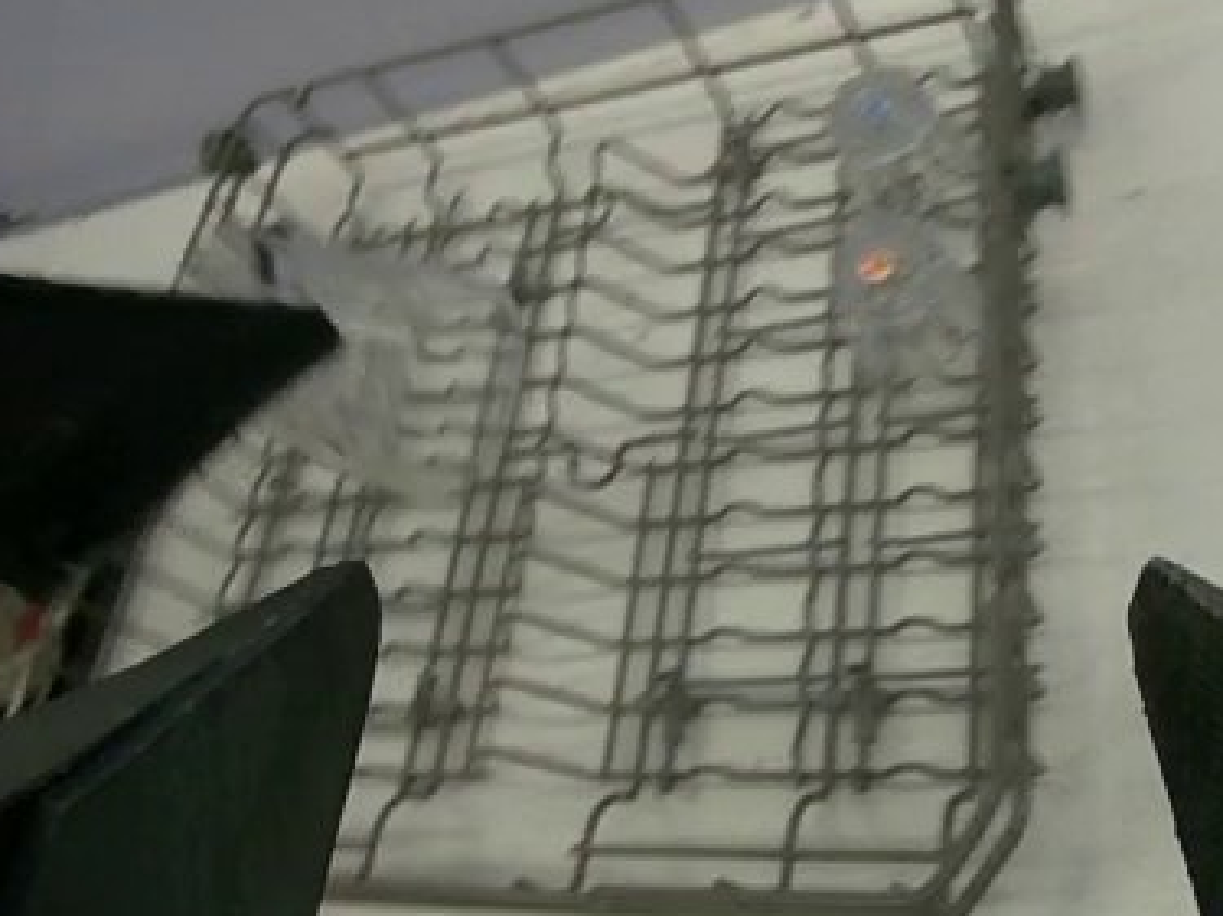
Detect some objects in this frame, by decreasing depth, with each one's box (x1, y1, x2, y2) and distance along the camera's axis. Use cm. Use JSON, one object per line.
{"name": "clear glass", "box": [828, 65, 972, 212], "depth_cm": 55.4}
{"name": "clear glass", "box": [835, 209, 982, 385], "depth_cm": 50.6}

